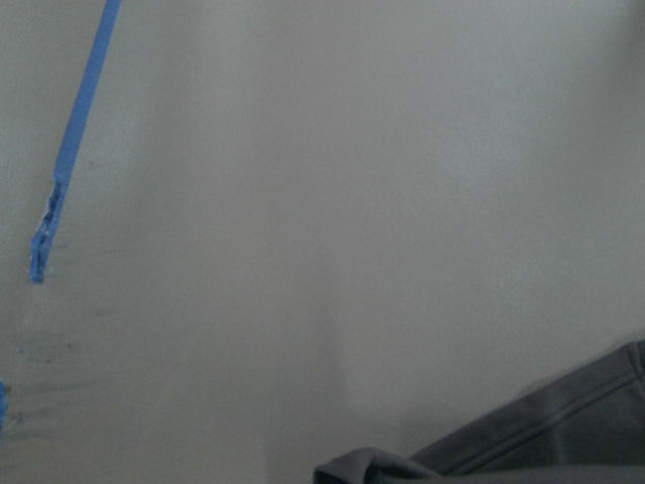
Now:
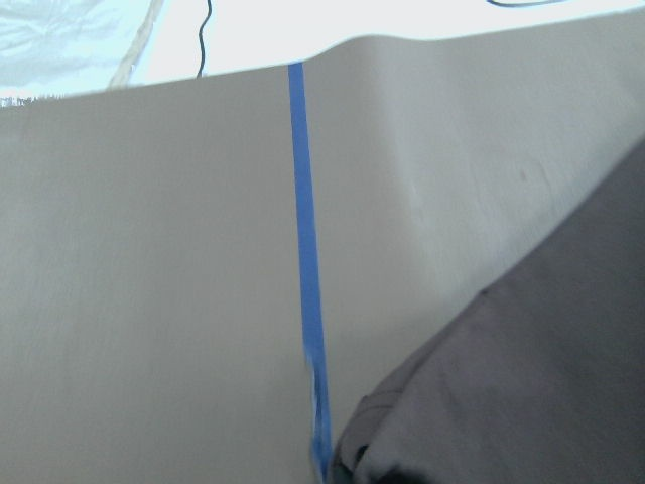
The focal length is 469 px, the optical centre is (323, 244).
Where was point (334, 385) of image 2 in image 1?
[72, 212]
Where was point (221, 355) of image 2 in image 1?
out of view
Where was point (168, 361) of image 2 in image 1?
out of view
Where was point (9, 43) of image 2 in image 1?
out of view
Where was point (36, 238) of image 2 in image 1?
out of view
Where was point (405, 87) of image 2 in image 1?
out of view
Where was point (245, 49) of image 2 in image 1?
out of view
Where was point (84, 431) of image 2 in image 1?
out of view
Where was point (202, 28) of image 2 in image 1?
out of view
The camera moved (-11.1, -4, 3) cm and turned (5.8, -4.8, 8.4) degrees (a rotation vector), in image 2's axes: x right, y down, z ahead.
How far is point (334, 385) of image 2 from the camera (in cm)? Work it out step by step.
Match in image 1: (72, 212)
Lens distortion: small
Corrected for the turn = (72, 212) rotated by (-5.8, 4.8, -8.4) degrees = (121, 293)
Parallax in x = 121 − 334 = -213 px
Pixels from centre = 121 − 323 = -202 px
Depth = (focal length × move right − pixels from centre × move ahead) ÷ parallax = (469 × (-11.1) − (-202) × 3) ÷ (-213) = (-5205.9 − (-606)) ÷ (-213) = -4599.9 ÷ (-213) = 21.6 cm
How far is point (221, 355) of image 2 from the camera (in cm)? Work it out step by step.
Match in image 1: out of view, so can't triangulate
Depth by eye ≈ 23.1 cm
